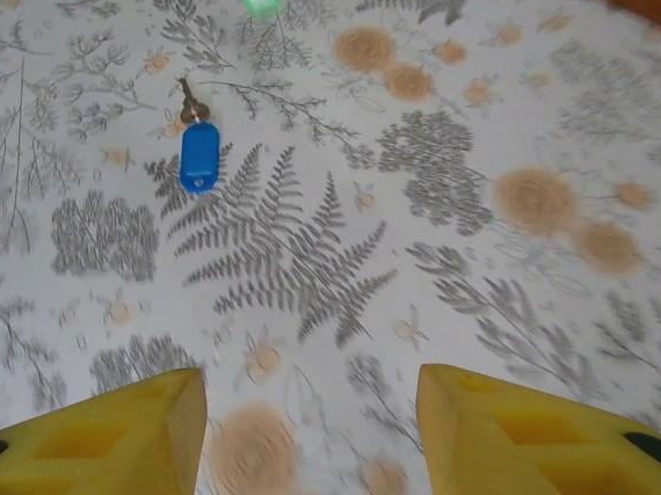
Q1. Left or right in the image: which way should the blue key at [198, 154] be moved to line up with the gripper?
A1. Right

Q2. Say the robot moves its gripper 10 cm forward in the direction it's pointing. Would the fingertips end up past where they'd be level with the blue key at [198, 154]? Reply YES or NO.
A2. NO

